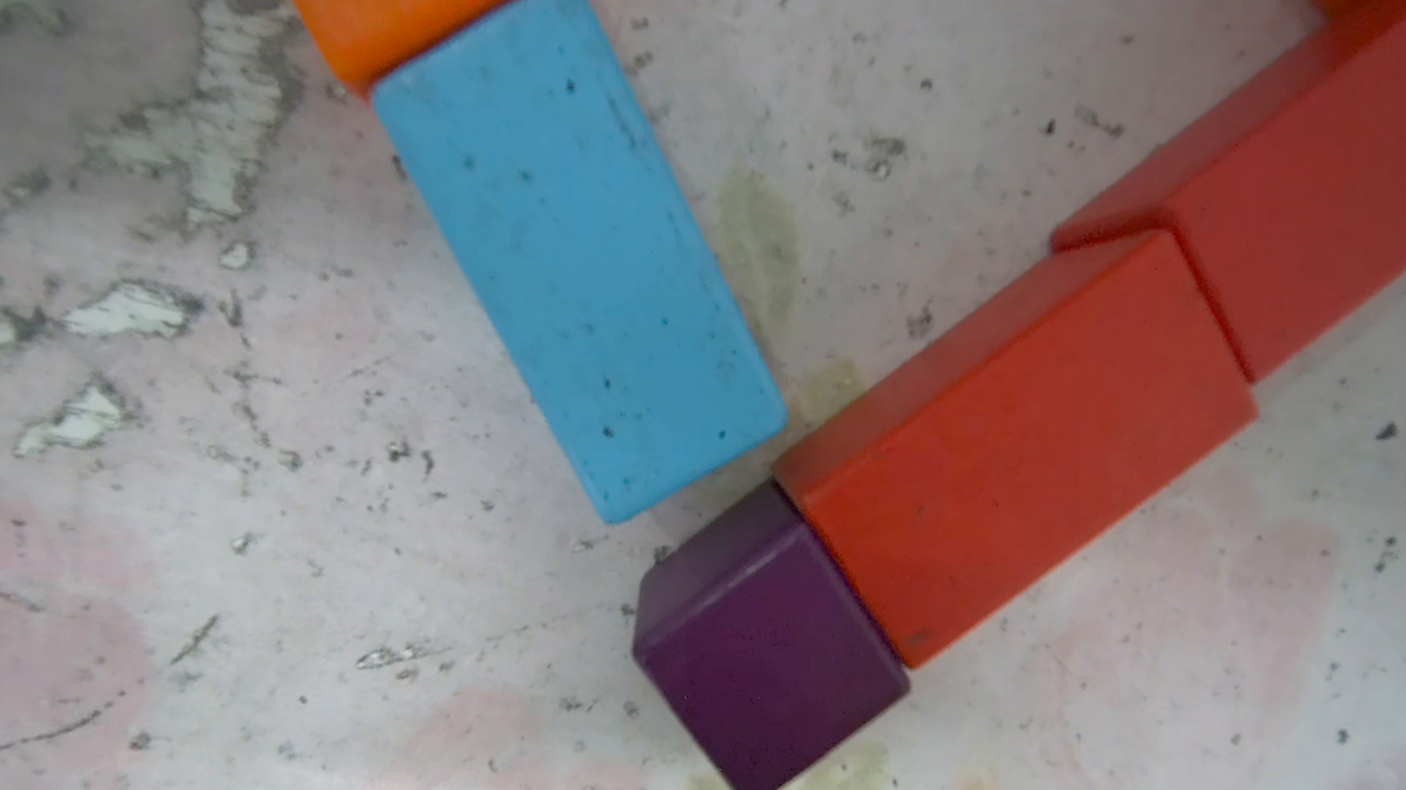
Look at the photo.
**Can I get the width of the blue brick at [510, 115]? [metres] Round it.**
0.03 m

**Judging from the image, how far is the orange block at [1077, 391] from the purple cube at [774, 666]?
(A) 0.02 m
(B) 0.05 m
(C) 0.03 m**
B

